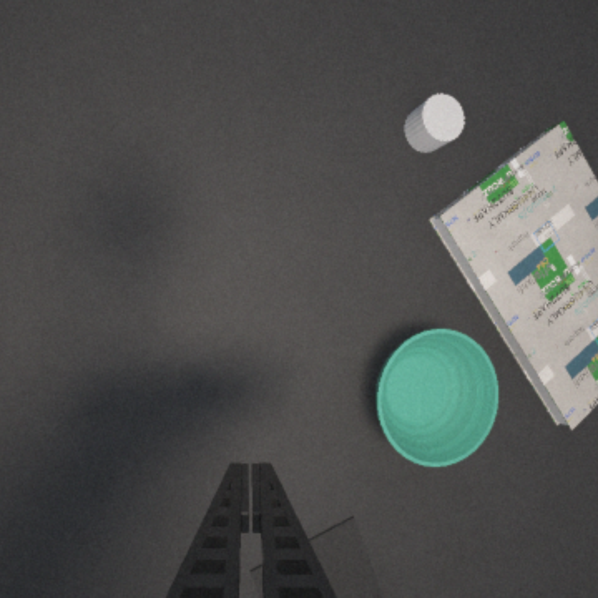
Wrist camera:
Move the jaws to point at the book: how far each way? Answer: The offset is 27.2 cm right and 2.1 cm up.
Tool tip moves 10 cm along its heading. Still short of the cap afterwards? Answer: Yes.
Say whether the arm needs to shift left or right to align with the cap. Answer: The cap? right.
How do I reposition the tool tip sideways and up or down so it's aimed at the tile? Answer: Move the gripper 7.4 cm right and 19.7 cm down.
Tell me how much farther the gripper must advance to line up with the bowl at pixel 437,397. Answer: Approximately 18.5 cm.
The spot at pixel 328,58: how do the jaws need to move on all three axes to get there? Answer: 6.3 cm right, 19.7 cm up and 24.4 cm forward, relative to the hand.
